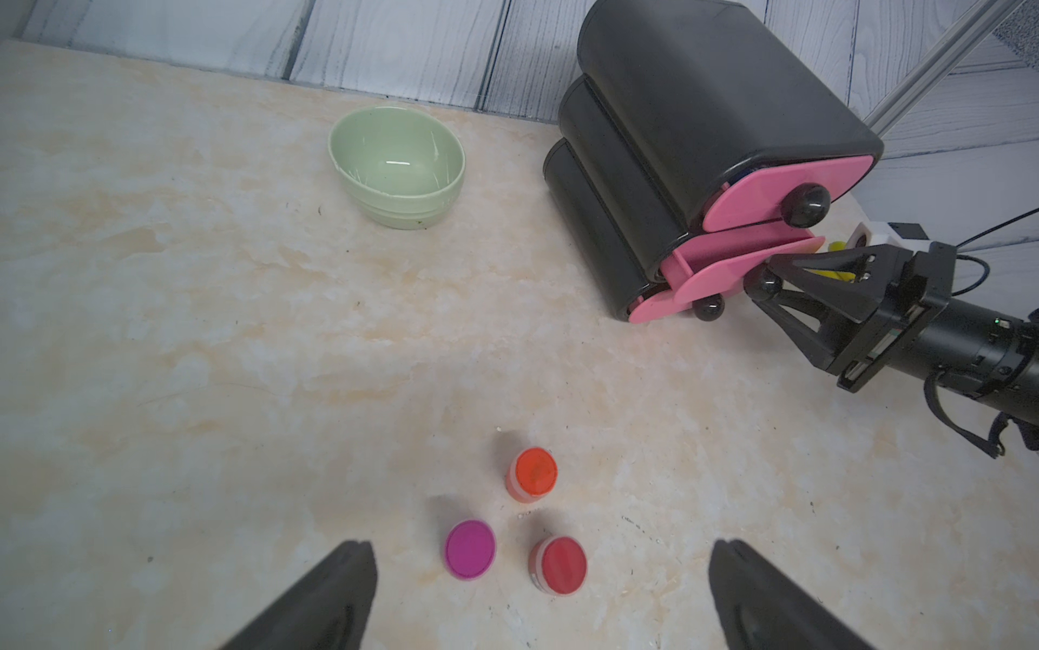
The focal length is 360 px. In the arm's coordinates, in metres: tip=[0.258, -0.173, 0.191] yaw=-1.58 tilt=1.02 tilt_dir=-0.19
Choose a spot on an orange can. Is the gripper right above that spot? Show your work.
Orange can: at (532, 475)
Where the gripper would land: (463, 560)
Offset right in the image: about 0.043 m
Offset up in the image: about 0.047 m
Image right, in the arm's axes = (cos(yaw), sin(yaw)) = (cos(-1.58), sin(-1.58)) = (-0.009, -1.000)
Image up, in the arm's axes = (-sin(yaw), cos(yaw)) = (1.000, -0.009)
Move = offset right * image right + offset up * image up = 0.043 * (-0.009, -1.000) + 0.047 * (1.000, -0.009) = (0.047, -0.043) m
New position = tip + move = (0.258, -0.173) + (0.047, -0.043) = (0.305, -0.216) m
Length of the move = sqrt(0.047^2 + (-0.043)^2) = 0.064 m
Lined up (within 0.02 m)? 0.064 >= 0.02, so no
